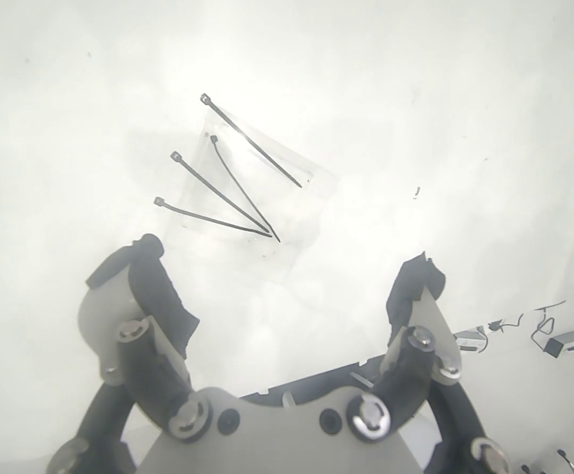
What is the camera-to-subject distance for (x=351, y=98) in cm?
19.7

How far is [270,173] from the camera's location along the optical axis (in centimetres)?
20.1

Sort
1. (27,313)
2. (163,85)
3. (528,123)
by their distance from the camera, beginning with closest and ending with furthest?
1. (163,85)
2. (27,313)
3. (528,123)

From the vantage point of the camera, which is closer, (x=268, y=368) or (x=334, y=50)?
(x=334, y=50)

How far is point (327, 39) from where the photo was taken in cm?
18.1

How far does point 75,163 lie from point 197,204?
0.08 m

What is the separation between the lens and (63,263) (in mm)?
185

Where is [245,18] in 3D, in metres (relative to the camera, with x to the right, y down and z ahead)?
(-0.028, -0.143, 0.167)

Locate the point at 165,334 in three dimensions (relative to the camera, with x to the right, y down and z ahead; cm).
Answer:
(-4.3, 3.5, 8.2)

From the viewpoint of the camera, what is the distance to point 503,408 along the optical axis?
183.8 centimetres

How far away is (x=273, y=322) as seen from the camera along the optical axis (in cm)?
24.9

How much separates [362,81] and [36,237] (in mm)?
275

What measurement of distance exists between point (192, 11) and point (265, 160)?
98mm

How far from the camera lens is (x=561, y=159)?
265 mm

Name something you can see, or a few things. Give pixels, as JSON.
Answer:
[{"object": "clear plastic sheet", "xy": [299, 212]}]

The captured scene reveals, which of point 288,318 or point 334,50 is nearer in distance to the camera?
point 334,50

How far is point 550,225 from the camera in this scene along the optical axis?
296 mm

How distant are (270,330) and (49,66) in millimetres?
263
